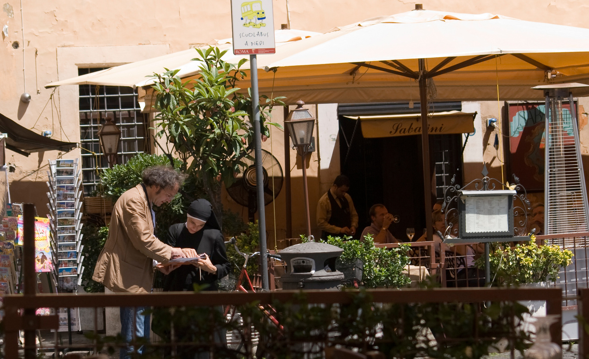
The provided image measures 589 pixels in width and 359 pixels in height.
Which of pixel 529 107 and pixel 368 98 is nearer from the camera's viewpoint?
pixel 368 98

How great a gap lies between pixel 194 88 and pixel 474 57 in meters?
2.76

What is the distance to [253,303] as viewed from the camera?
8609 mm

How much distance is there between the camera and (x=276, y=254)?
1605 centimetres

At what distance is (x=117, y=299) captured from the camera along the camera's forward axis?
27.8 ft

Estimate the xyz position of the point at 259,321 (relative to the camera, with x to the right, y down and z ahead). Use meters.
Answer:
(-0.17, 0.69, 8.66)

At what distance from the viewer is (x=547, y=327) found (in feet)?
23.5

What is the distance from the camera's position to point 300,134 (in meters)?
17.1

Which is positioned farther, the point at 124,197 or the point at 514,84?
the point at 514,84

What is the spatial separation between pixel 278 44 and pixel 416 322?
9176 millimetres

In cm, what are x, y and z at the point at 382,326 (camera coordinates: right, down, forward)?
(44, 74, 889)

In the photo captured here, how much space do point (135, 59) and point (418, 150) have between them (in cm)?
512

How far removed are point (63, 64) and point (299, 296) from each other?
16185 millimetres

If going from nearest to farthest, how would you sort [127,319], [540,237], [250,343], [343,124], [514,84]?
[250,343]
[127,319]
[540,237]
[514,84]
[343,124]

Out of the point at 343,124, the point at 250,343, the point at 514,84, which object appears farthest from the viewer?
the point at 343,124

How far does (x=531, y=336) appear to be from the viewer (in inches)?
362

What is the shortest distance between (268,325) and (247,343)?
15 cm

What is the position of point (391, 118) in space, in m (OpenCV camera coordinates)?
(1.39, -0.87, 25.36)

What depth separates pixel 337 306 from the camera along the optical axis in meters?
8.83

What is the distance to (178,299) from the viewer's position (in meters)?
8.57

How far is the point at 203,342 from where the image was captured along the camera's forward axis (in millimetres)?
8575

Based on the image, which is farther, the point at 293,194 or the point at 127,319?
the point at 293,194

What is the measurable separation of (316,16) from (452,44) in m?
10.8
